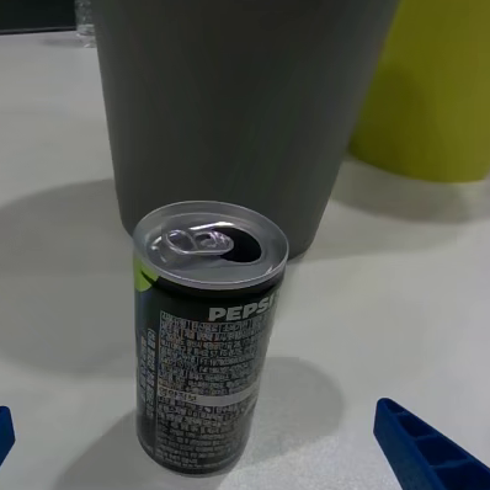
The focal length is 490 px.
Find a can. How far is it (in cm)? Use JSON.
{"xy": [206, 296], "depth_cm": 14.9}
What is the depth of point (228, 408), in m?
0.181
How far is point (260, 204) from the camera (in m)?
0.296
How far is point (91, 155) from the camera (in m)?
0.447
